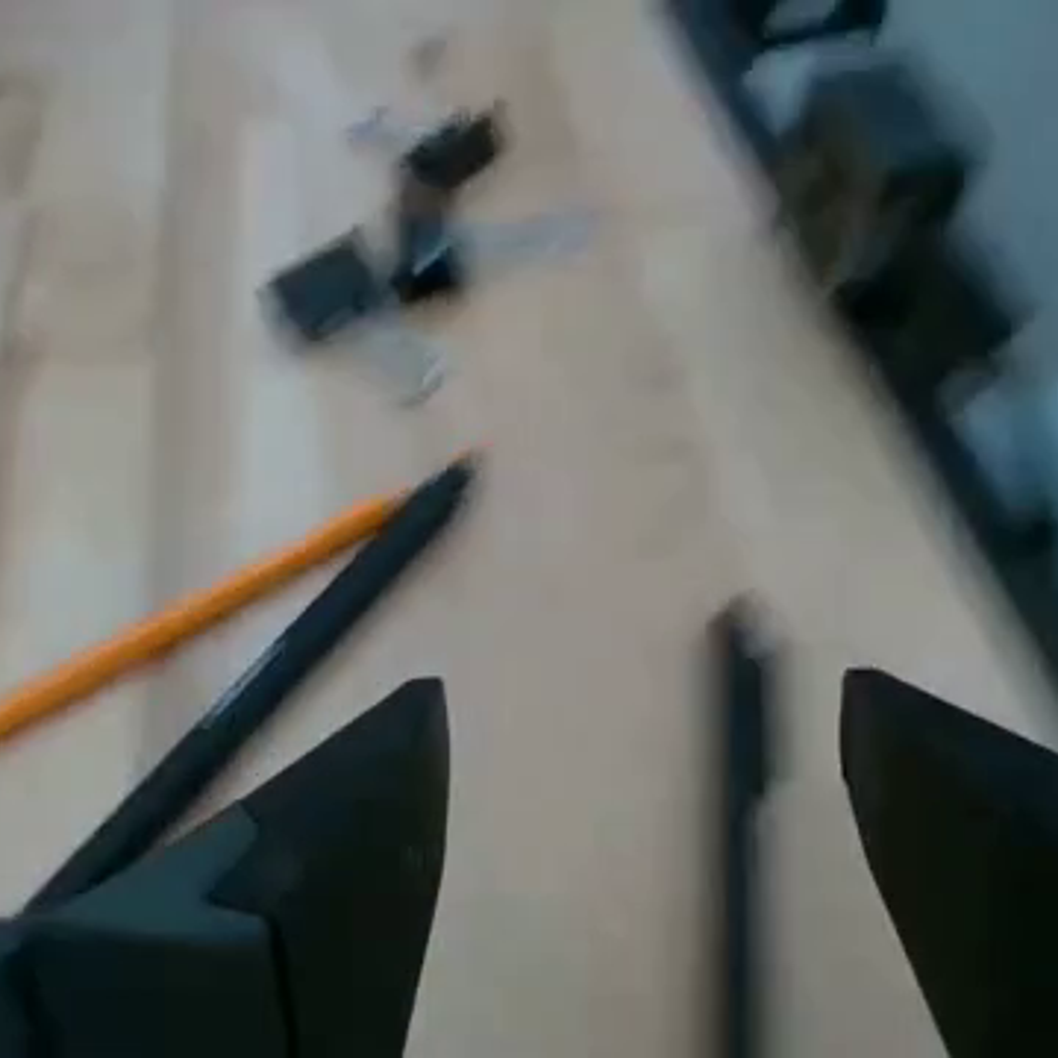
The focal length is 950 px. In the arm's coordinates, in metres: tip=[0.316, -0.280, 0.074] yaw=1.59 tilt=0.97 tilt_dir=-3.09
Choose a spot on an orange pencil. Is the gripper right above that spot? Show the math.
Orange pencil: pixel (145, 642)
Going straight down, the gripper lands at: (621, 896)
Error right in the picture ≈ -0.104 m
Error up in the picture ≈ 0.056 m
Picture right, in the arm's axes = (cos(yaw), sin(yaw)) = (cos(1.59), sin(1.59)) = (-0.019, 1.000)
Picture up, in the arm's axes = (-sin(yaw), cos(yaw)) = (-1.000, -0.019)
Move = error right × picture right + error up × picture up = -0.104 × (-0.019, 1.000) + 0.056 × (-1.000, -0.019) = (-0.054, -0.105) m
Target = tip + move = (0.316, -0.280) + (-0.054, -0.105) = (0.262, -0.385) m
Length of the move = √((-0.054)² + (-0.105)²) = 0.118 m
Lined up (within 0.02 m)? 0.118 ≥ 0.02, so no
